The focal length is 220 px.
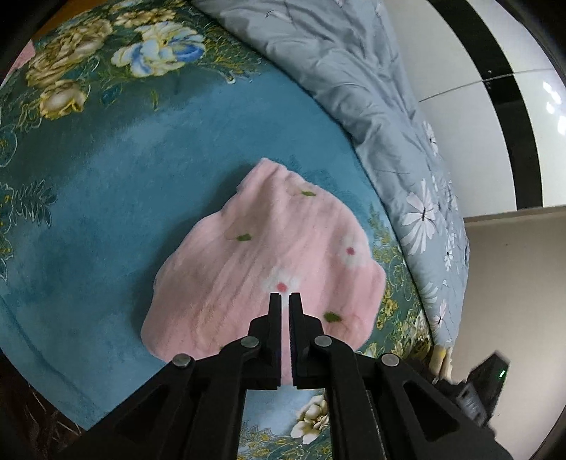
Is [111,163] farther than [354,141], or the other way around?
[354,141]

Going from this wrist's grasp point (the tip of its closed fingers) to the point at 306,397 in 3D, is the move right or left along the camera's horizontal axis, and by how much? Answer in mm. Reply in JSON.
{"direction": "right", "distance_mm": 47}

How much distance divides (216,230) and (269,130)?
239mm

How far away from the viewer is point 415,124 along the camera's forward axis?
0.644m

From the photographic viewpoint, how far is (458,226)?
0.963 meters

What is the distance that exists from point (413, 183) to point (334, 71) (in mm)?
361

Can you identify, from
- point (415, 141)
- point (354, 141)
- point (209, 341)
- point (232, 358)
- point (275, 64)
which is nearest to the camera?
point (232, 358)

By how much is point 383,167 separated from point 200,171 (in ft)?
1.435

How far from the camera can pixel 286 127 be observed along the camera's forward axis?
1.242 feet

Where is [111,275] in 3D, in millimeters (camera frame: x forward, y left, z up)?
(213, 220, -41)

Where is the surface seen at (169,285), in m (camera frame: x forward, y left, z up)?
(0.198, 0.116, -0.043)

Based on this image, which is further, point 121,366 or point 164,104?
point 164,104

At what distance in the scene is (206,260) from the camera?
0.654 feet

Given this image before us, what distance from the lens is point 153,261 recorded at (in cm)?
24.8

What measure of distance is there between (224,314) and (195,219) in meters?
0.161

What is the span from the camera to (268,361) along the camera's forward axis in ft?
0.241

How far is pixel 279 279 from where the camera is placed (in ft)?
0.599

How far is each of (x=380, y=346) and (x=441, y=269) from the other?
0.399 meters

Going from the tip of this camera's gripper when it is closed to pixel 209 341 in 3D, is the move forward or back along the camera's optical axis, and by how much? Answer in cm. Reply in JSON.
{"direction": "forward", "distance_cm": 4.2}

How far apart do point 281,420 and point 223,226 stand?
38.2 centimetres

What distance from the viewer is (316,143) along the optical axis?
0.419m

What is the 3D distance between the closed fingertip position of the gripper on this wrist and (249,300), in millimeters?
56

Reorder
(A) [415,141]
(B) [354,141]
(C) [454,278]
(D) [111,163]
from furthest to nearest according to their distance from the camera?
(C) [454,278]
(A) [415,141]
(B) [354,141]
(D) [111,163]

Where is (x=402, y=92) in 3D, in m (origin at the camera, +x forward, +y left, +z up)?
(0.547, -0.422, 0.539)

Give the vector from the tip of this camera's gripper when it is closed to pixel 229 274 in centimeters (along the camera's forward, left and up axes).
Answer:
(5.7, 4.7, 0.8)

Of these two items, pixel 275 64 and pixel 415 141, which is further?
pixel 415 141

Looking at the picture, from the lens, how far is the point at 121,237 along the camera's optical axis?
8.82 inches
